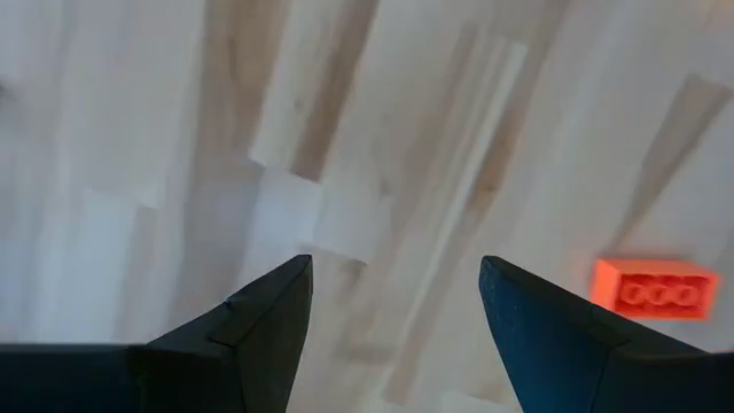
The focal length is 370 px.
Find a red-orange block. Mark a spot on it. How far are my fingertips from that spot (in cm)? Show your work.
Where the fingertips would meet: at (403, 274), depth ≈ 11.0 cm
Red-orange block: at (650, 288), depth ≈ 22.6 cm
Forward = object depth − fingertip depth = 22.6 − 11.0 = 11.6 cm
Right of the fingertips ≈ 16.3 cm
Down from the fingertips ≈ 2.9 cm
Straight-line distance = √(forward² + right² + down²) = √(11.6² + 16.3² + 2.9²) = 20.2 cm
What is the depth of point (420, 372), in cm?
26.2
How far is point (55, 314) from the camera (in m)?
0.241
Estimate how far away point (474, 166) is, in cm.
22.4
